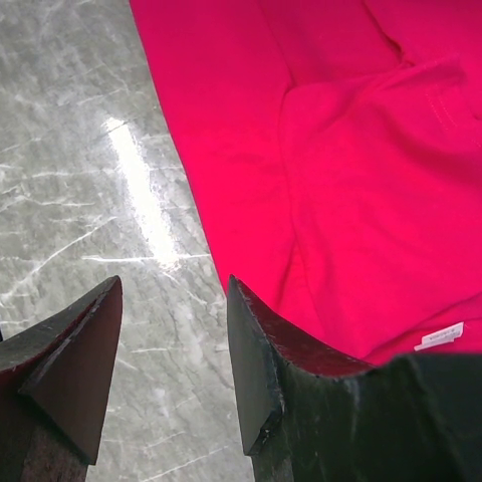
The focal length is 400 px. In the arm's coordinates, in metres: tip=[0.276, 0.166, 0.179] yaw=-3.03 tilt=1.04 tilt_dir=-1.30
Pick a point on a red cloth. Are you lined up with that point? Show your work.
Red cloth: at (333, 125)
Going straight down, the gripper lands at: (239, 291)
Gap right in the picture ≈ 0.075 m
Gap up in the picture ≈ 0.124 m
Picture right, in the arm's axes = (cos(yaw), sin(yaw)) = (cos(-3.03), sin(-3.03)) = (-0.994, -0.111)
Picture up, in the arm's axes = (-sin(yaw), cos(yaw)) = (0.111, -0.994)
Move = gap right × picture right + gap up × picture up = 0.075 × (-0.994, -0.111) + 0.124 × (0.111, -0.994) = (-0.061, -0.132) m
New position = tip + move = (0.276, 0.166) + (-0.061, -0.132) = (0.215, 0.034) m
Distance to move = √((-0.061)² + (-0.132)²) = 0.145 m
Lined up (within 0.02 m)? 0.145 ≥ 0.02, so no
